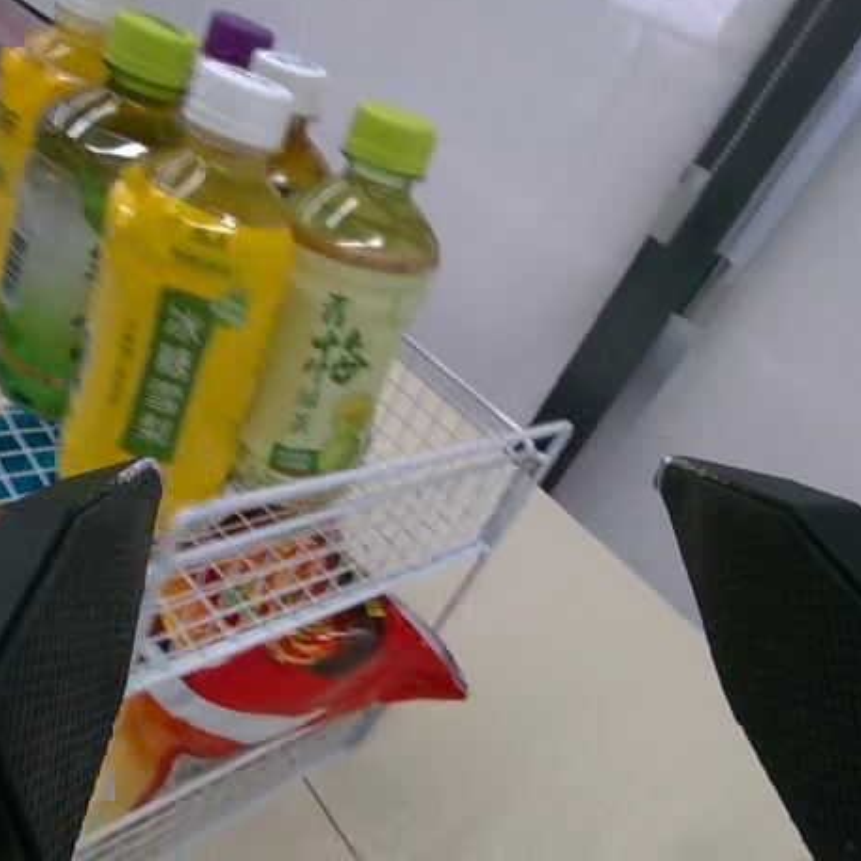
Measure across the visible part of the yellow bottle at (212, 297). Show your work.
Physical size ≈ 6.1 cm
Opposite edges: (99, 274), (279, 312)
Apparent size = √((279 − 99)² + (312 − 274)²) = 184 px
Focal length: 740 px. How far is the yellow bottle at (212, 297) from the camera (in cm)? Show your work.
Distance = focal length × physical size / apparent size = 740 × 6.1 / 184 = 24.5 cm
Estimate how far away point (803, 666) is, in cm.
7.3
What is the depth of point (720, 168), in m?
0.68
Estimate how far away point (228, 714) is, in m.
0.28
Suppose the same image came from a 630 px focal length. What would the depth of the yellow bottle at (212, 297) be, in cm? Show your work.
Distance = focal length × physical size / apparent size = 630 × 6.1 / 184 = 20.9 cm
